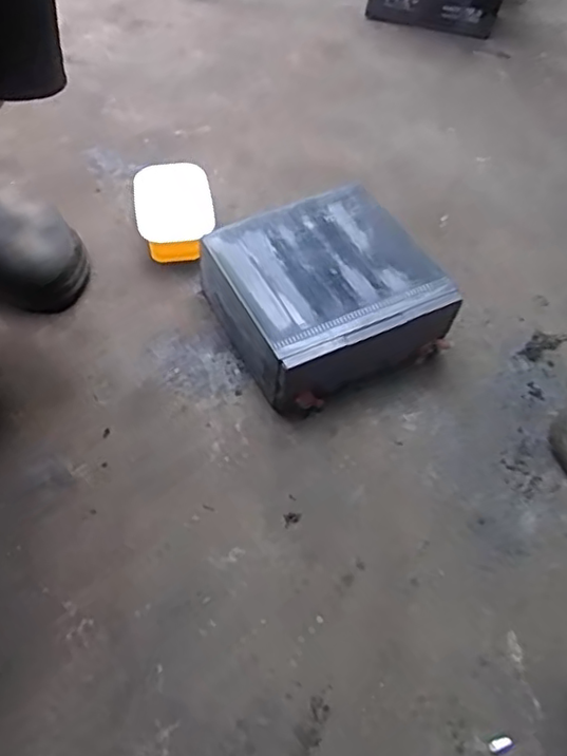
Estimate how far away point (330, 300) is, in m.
0.624
